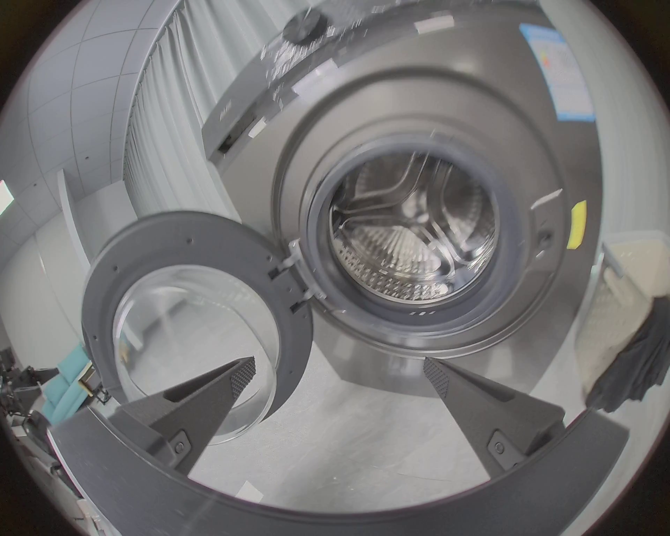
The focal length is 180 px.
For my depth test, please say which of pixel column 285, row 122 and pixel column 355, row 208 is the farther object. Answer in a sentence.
In terms of distance to the camera, between pixel column 285, row 122 and pixel column 355, row 208 the larger belongs to pixel column 355, row 208.
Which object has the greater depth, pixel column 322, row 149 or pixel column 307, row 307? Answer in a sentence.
Measured from the camera, the farther of pixel column 322, row 149 and pixel column 307, row 307 is pixel column 307, row 307.
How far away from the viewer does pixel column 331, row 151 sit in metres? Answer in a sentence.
In this image, the depth of pixel column 331, row 151 is roughly 0.215m.
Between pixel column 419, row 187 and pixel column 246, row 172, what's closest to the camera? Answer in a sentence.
Between pixel column 419, row 187 and pixel column 246, row 172, the one that comes first in depth is pixel column 246, row 172.
